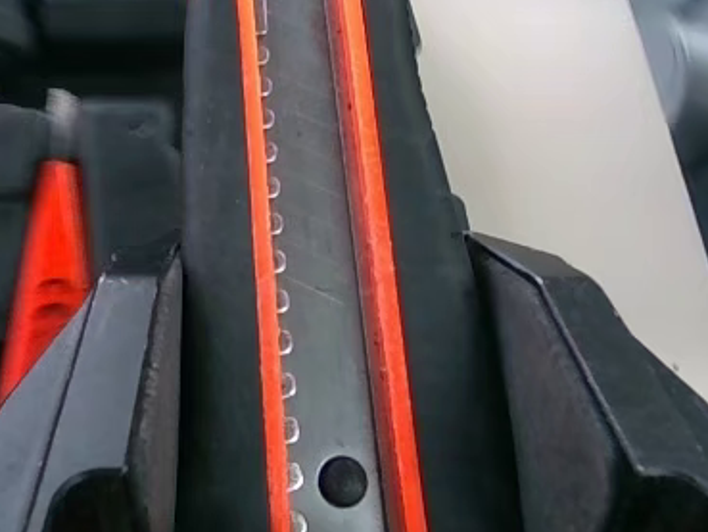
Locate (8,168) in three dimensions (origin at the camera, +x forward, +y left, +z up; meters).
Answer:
(0.148, 0.071, 0.020)

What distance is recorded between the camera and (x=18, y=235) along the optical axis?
14.5cm

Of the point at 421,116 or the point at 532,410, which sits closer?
the point at 532,410

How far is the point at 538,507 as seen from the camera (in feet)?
0.24

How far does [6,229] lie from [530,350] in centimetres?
11.2

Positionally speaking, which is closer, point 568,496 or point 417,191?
point 568,496

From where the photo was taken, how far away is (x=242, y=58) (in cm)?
9.8

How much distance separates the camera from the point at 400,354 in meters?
0.08

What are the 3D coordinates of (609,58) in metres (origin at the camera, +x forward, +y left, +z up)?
(0.226, -0.074, 0.060)

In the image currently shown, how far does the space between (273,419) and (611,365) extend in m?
0.03

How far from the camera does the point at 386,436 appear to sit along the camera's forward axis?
0.264ft

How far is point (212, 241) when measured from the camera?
0.09m

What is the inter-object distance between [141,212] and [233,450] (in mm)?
86

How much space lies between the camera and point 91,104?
158mm

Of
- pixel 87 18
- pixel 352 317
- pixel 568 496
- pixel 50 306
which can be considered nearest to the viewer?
pixel 568 496

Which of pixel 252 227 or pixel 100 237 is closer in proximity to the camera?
pixel 252 227

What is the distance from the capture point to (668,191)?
0.21 meters

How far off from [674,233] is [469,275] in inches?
5.29

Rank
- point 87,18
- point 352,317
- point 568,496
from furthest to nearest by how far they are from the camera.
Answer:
point 87,18
point 352,317
point 568,496

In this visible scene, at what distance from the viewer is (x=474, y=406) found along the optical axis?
82mm

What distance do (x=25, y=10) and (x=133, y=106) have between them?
0.123 ft

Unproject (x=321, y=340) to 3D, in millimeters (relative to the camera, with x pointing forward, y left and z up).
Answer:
(86, 4, -8)
